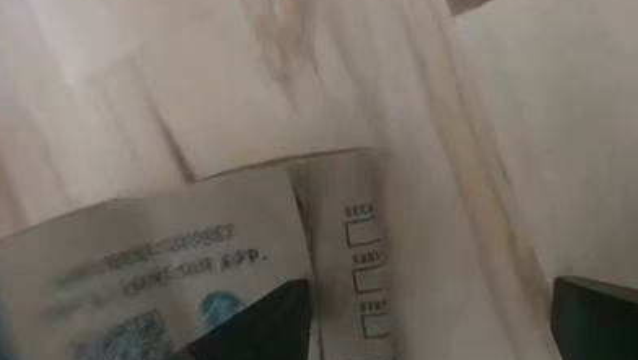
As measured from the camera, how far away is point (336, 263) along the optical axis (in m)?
0.111

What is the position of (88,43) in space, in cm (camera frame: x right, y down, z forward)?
(-5.1, -3.1, 12.7)

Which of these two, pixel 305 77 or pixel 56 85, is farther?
pixel 56 85

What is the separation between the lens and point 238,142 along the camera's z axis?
0.119 meters

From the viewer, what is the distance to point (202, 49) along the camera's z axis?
0.117m

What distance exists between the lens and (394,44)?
0.103 m

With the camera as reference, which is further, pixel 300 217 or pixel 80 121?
pixel 80 121

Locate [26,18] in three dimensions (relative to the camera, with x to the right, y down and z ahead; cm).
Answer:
(-6.7, -3.7, 13.1)

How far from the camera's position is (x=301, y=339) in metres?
0.098

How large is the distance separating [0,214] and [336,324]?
0.312 ft

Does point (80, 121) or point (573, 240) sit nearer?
point (573, 240)

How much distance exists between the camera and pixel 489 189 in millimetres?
102

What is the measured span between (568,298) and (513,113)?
0.036 metres

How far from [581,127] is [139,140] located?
3.78 inches

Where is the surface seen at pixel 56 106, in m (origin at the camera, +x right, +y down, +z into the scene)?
(-0.062, -0.017, 0.134)

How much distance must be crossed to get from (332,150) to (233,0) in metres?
0.037

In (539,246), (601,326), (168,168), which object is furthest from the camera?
(168,168)

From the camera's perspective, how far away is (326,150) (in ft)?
0.367

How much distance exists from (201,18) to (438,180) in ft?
0.198

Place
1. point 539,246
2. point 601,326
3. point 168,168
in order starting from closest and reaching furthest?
point 601,326 → point 539,246 → point 168,168

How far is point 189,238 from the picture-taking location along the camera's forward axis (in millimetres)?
120

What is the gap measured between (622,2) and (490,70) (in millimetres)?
25

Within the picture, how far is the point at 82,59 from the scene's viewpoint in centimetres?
12.8
